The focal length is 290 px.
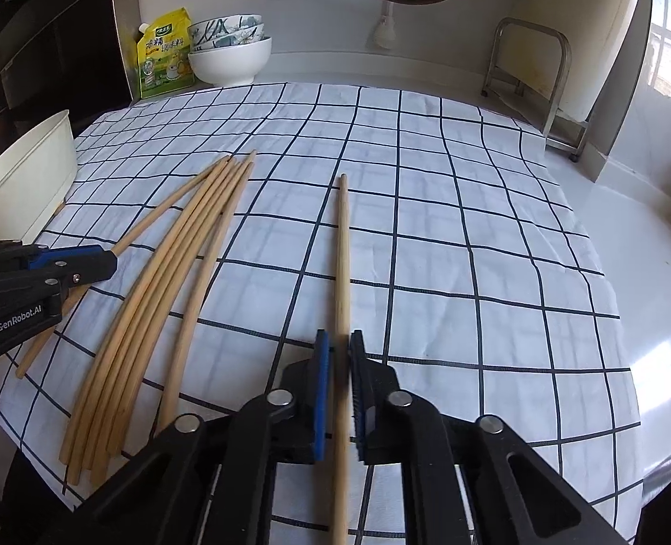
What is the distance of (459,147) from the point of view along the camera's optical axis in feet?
0.828

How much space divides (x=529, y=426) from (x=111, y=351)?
0.674ft

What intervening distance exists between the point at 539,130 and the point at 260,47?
1.314 feet

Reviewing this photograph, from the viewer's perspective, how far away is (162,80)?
39.5 centimetres

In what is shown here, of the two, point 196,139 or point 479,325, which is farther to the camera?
point 196,139

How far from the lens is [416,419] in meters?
0.067

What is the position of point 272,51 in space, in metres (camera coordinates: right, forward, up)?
(-0.114, 0.408, 0.398)

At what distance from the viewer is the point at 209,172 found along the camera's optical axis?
0.685ft

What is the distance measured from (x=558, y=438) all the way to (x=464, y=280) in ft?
0.335

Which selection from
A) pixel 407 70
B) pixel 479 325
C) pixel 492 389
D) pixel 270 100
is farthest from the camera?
pixel 407 70

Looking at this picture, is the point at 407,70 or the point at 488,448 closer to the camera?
the point at 488,448

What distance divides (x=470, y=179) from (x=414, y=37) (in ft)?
1.176

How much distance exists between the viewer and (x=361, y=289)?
0.147 meters

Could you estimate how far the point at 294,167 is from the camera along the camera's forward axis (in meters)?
0.215

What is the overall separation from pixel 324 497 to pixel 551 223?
0.786 feet

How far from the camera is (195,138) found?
25.7 centimetres

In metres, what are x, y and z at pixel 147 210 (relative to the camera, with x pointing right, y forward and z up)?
(-0.142, 0.185, 0.047)

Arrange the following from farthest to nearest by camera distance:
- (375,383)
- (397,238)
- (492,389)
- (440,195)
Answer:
(440,195)
(397,238)
(492,389)
(375,383)

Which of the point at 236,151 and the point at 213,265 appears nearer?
the point at 213,265

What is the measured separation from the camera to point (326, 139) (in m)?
0.247

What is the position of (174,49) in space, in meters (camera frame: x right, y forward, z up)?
(-0.302, 0.364, 0.419)

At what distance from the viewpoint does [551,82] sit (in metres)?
0.229

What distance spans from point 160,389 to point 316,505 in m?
0.085
